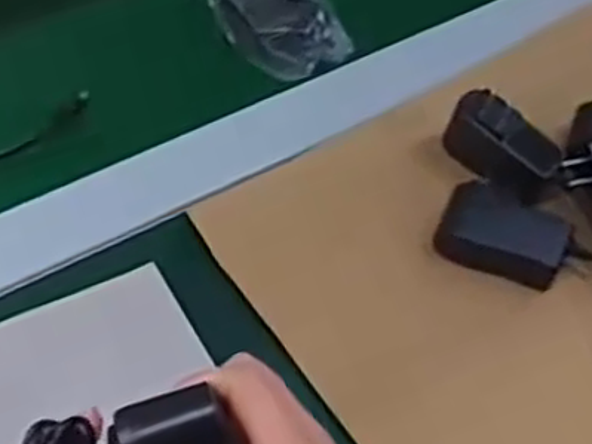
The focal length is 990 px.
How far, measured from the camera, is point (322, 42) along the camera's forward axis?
683 mm

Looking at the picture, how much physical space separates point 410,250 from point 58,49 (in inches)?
14.52

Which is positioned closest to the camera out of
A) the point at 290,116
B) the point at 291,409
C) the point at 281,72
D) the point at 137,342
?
the point at 291,409

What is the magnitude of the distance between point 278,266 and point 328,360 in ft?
0.203

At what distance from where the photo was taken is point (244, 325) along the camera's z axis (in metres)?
0.560

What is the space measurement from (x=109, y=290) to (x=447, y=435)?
0.675 ft

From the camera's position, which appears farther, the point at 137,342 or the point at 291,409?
the point at 137,342

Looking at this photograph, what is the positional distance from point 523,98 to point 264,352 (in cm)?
25.1

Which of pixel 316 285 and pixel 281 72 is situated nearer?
pixel 316 285

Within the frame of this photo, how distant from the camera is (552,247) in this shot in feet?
1.898

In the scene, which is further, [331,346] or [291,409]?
[331,346]

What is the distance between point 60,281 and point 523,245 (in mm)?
270

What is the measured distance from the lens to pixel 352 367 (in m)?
0.550

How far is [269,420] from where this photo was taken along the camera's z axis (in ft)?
1.305

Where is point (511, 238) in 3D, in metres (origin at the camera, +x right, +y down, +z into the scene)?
(0.125, 0.009, 0.583)

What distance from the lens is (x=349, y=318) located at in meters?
0.565

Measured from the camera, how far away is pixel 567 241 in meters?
0.581

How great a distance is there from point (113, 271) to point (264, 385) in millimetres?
202

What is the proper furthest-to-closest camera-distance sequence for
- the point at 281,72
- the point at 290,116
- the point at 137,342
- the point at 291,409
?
the point at 290,116, the point at 281,72, the point at 137,342, the point at 291,409

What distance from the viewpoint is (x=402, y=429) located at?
0.536 meters

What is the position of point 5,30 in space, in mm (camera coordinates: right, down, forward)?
(-240, -158, 801)

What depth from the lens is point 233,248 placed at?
579 mm

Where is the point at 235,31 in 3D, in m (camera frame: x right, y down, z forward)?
(-0.043, -0.135, 0.700)
